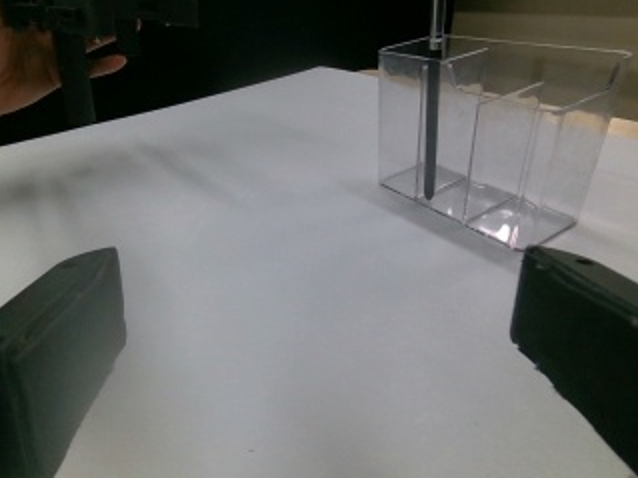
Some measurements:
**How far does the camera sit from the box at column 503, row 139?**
About 23.2 cm

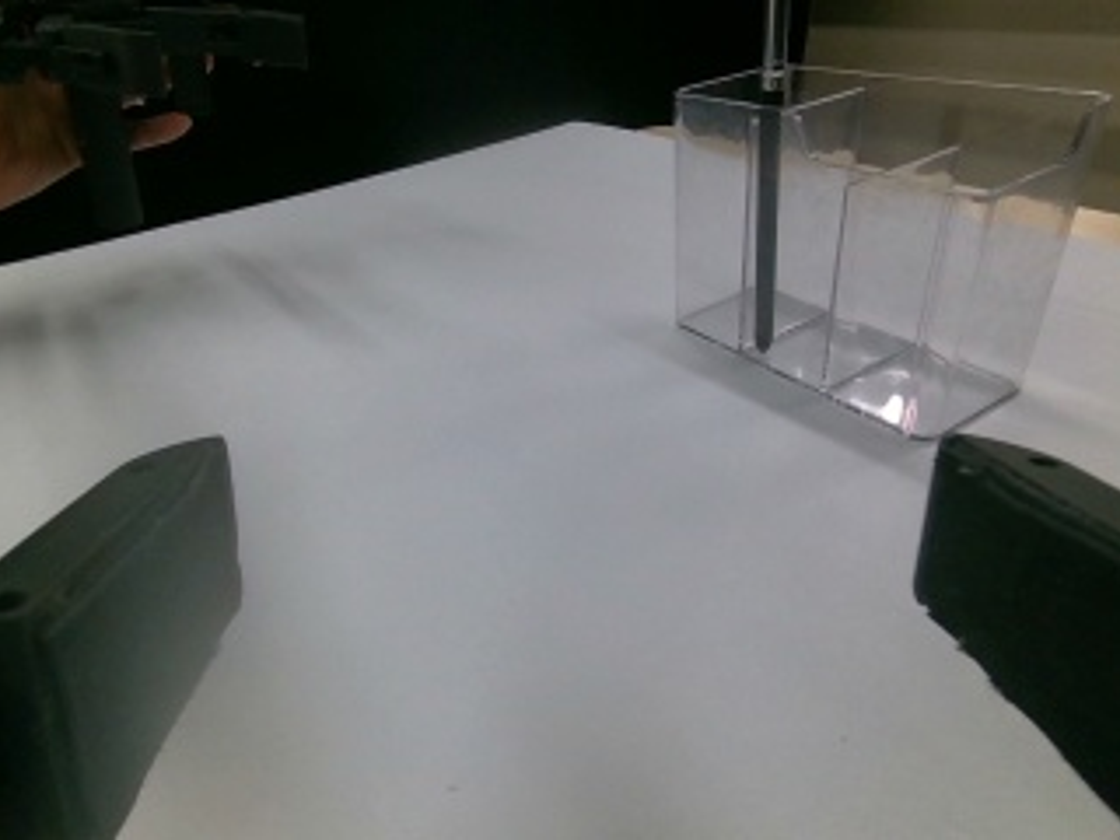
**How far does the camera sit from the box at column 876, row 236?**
About 23.6 cm

